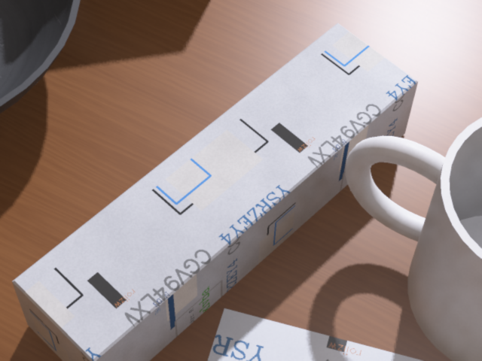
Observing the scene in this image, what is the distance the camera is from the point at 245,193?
1.333 feet

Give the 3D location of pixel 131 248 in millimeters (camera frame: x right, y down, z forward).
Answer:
(-41, 26, 392)

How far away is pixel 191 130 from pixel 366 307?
0.114 meters

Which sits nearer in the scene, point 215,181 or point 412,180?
point 215,181

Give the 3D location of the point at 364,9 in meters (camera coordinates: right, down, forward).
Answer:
(0.060, -0.084, 0.512)

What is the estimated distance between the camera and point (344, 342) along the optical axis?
41.5cm

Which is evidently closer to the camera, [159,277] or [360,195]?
[159,277]

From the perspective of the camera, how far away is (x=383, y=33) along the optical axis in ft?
1.651

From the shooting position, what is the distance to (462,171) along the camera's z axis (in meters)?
0.401

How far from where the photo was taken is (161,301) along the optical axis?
0.381m

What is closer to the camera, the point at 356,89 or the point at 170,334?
the point at 170,334

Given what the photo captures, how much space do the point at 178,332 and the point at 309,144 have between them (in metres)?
0.092

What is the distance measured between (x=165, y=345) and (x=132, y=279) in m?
0.040

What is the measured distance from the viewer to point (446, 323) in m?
0.396

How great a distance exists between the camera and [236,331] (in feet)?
1.369

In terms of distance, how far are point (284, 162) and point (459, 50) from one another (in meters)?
0.133

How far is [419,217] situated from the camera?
0.421m
